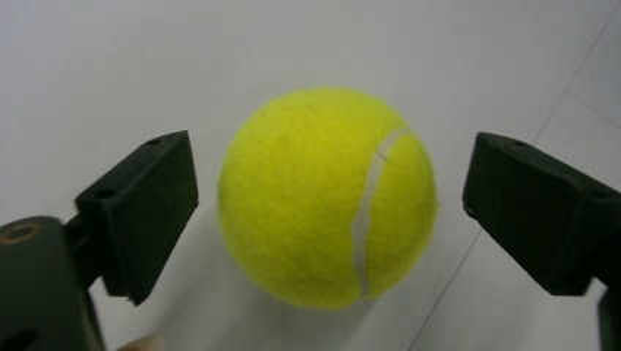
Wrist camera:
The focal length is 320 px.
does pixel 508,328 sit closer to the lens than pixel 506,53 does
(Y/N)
Y
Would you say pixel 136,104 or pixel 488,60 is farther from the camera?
pixel 488,60
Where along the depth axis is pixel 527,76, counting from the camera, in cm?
17.3
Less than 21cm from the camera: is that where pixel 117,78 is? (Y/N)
Y
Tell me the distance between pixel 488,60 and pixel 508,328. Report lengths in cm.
13.4
